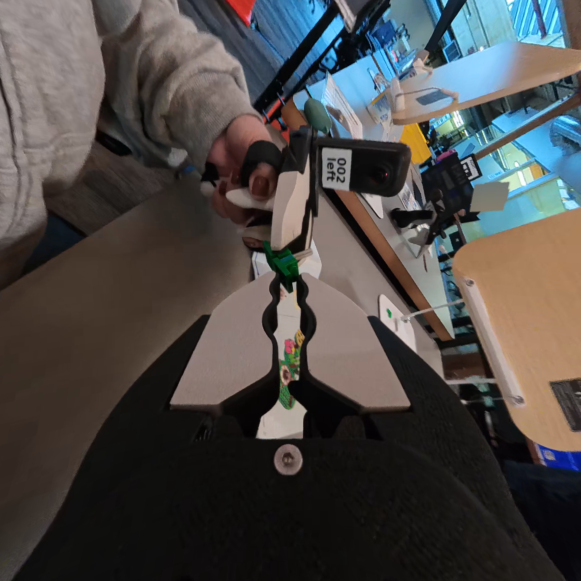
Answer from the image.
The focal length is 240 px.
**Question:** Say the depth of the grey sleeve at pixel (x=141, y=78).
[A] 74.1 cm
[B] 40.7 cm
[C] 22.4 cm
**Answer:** C

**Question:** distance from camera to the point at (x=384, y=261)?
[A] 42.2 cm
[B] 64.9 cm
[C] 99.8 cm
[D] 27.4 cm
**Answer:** B

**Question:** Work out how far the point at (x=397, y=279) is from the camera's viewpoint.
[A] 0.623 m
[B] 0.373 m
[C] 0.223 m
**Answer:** A

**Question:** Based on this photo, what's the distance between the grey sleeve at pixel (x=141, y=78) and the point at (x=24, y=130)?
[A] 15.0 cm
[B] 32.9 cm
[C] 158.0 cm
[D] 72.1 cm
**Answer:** A

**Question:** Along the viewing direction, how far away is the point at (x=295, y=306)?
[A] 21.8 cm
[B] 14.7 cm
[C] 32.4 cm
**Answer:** C

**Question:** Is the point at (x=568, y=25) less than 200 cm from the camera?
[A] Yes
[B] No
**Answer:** B

